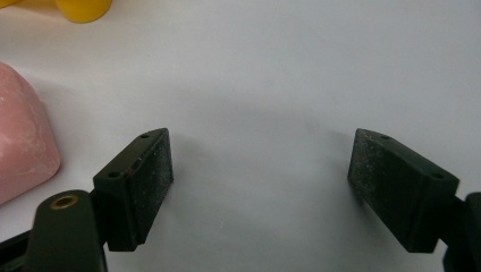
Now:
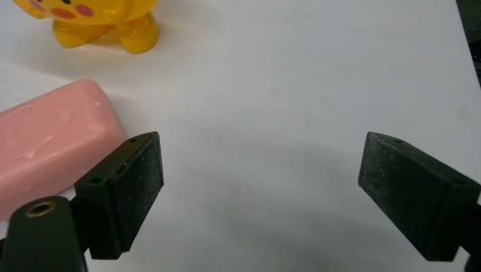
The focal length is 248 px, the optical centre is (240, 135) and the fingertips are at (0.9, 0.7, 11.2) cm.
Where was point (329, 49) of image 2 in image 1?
[332, 26]
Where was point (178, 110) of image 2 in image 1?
[134, 105]
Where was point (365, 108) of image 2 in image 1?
[378, 105]
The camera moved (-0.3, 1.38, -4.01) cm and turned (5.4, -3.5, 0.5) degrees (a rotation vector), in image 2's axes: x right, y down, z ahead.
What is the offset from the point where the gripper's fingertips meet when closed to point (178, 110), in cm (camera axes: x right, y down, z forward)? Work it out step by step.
In image 1: (134, 105)
Lens distortion: small
Without the rotation = (134, 105) rotated by (-5.4, 3.5, -0.5) degrees = (152, 130)
Disparity in x = 152 - 178 = -26 px
Pixels from centre = 152 - 240 = -88 px
Depth = (focal length * move right - pixels from centre * move ahead) / disparity = (248 * (-0.3) - (-88) * (-4.01)) / (-26) = (-74.4 - 352.88) / (-26) = -427.28 / (-26) = 16.4 cm
Right of the camera = (x - centre x) * depth / focal length = (178 - 240) * 16.4 / 248 = -4.1 cm
Down from the camera = (y - centre y) * depth / focal length = (110 - 135) * 16.4 / 248 = -1.7 cm
From the fingertips = (right, down, depth) - fingertips = (-4.1, -1.7, 16.4) - (0.9, 0.7, 11.2) = (-5.0, -2.4, 5.2) cm
Between the fingers? no
